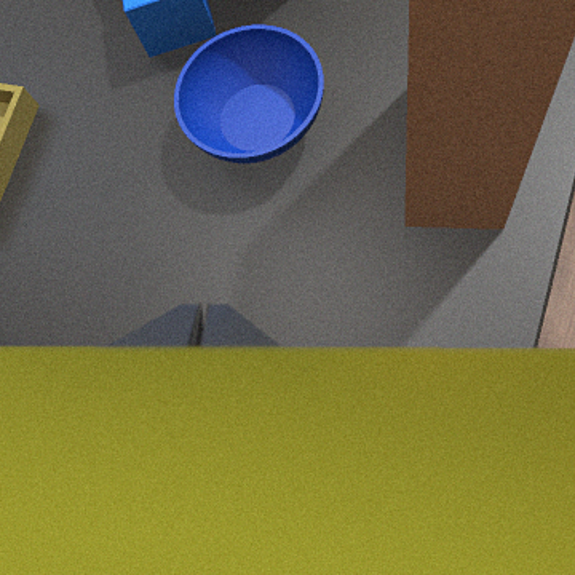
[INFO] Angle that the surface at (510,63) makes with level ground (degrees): 90°
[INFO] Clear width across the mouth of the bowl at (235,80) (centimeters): 8 centimetres
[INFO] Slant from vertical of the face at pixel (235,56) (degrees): 30°
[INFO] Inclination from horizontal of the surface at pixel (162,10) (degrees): 90°
